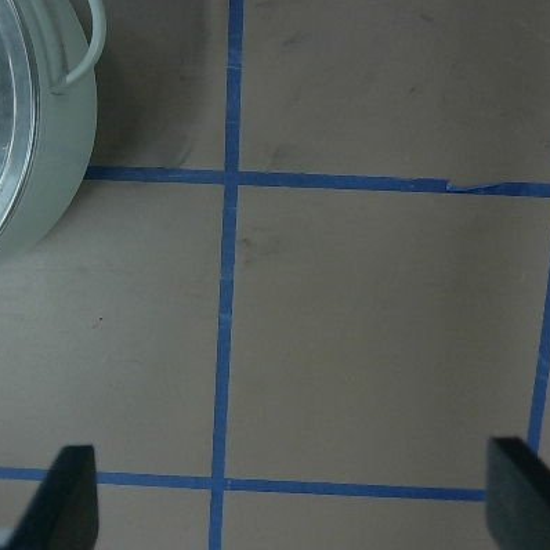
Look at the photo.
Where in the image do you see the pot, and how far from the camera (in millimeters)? x=65, y=151, 370mm
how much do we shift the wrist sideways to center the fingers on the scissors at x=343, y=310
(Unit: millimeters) I don't see the scissors anywhere in the frame.
